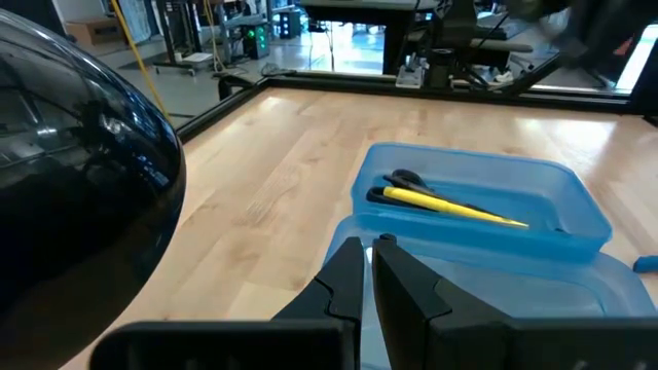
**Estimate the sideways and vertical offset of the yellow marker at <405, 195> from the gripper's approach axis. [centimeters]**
6.4 centimeters right, then 6.7 centimeters down.

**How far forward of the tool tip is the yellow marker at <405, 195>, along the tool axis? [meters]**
About 0.219 meters.

